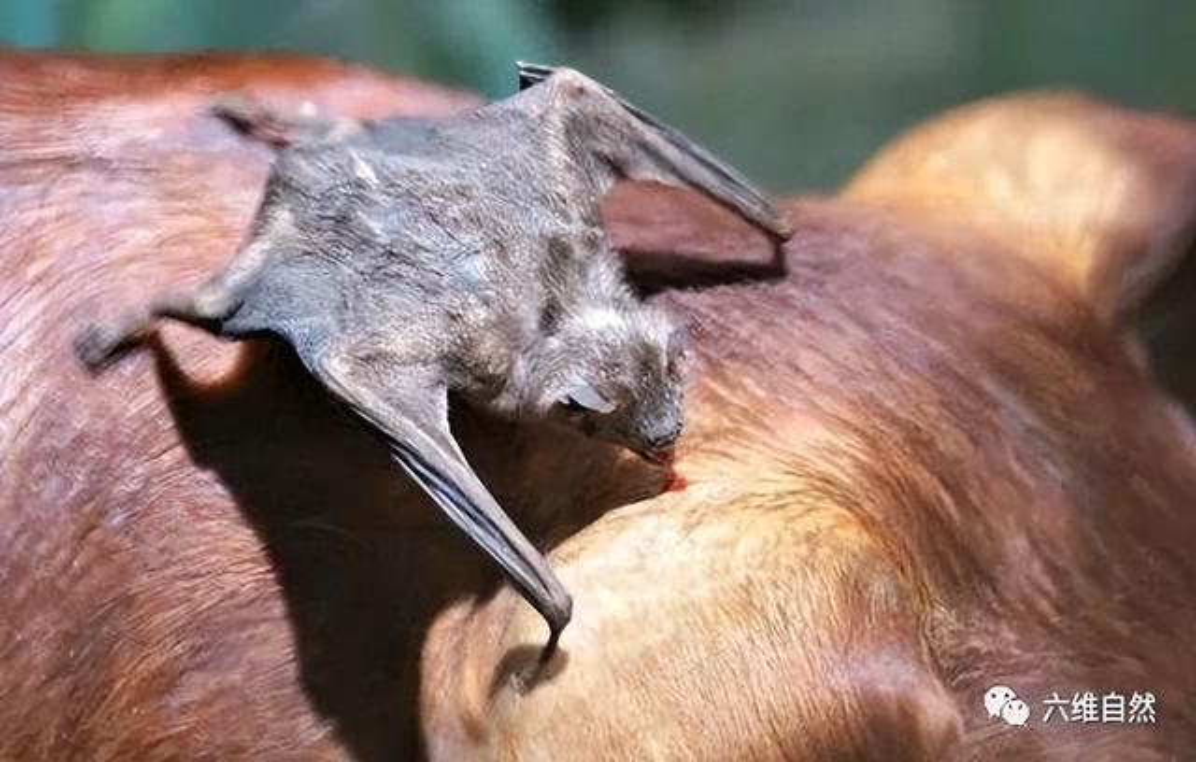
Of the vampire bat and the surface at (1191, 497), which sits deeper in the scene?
The surface at (1191, 497).
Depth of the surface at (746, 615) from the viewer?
47.2 centimeters.
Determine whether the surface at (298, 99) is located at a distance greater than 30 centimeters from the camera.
Yep.
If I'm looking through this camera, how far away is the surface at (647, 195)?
54.1 centimeters.
